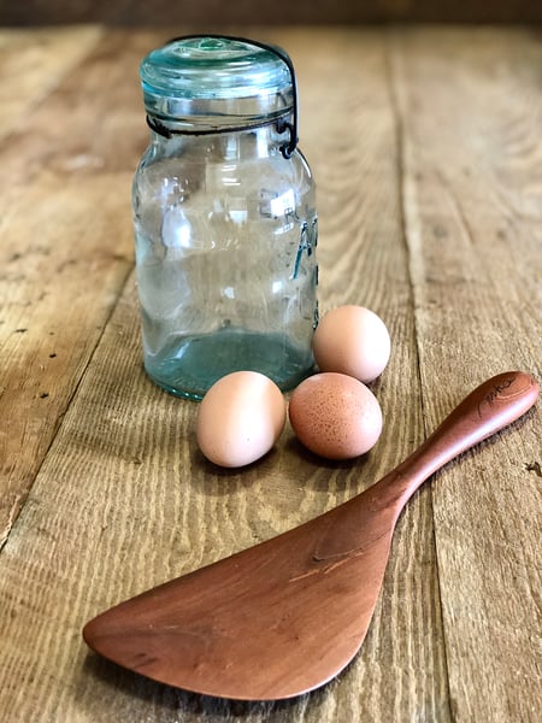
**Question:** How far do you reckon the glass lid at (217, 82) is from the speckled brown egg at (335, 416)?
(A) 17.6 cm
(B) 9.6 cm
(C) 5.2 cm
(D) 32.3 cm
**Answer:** (A) 17.6 cm

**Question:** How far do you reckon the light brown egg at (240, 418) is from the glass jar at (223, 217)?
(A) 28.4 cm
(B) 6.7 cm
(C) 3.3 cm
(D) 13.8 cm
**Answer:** (D) 13.8 cm

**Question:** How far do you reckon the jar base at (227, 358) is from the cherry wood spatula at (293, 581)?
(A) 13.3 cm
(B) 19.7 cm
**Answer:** (B) 19.7 cm

